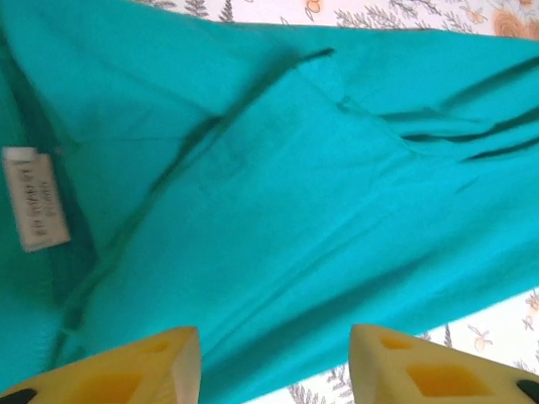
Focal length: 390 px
physical length of the small white label near (34, 198) (centimeters) = 4.2
